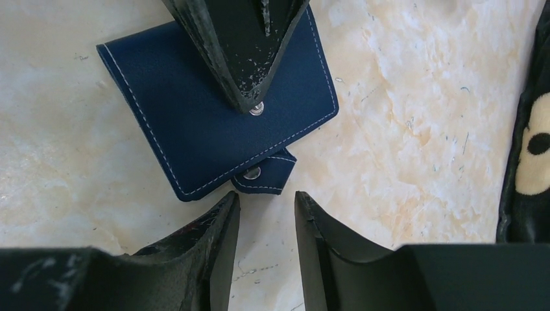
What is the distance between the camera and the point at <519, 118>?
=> 350 mm
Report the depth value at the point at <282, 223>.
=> 171 mm
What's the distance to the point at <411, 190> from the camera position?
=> 242 mm
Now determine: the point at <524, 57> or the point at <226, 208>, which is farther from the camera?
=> the point at <524, 57>
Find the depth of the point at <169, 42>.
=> 115 mm
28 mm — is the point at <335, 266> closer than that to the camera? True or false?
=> false
